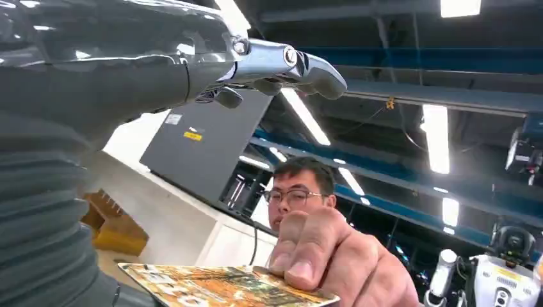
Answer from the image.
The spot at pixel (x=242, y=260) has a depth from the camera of 549 mm.
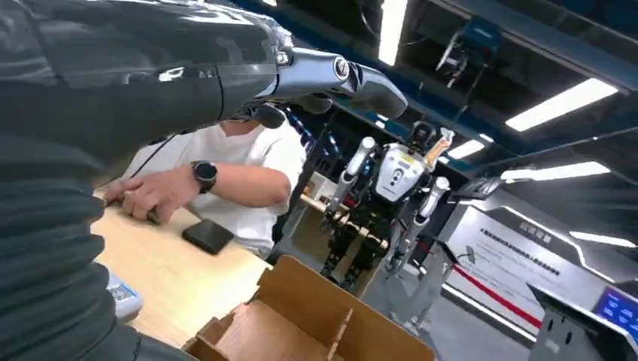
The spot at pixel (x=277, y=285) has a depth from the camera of 359 mm.
